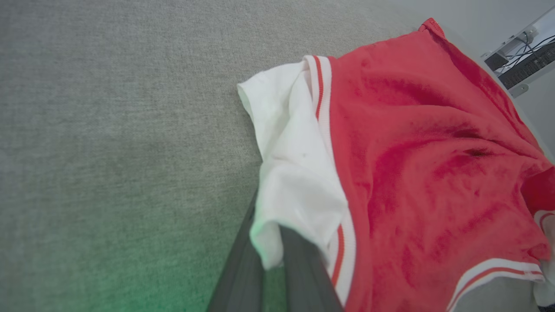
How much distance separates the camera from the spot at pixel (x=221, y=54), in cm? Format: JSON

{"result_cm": 12.8}

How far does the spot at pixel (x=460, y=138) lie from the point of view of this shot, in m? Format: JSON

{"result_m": 0.173}

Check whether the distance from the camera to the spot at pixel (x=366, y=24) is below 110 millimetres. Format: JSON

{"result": false}

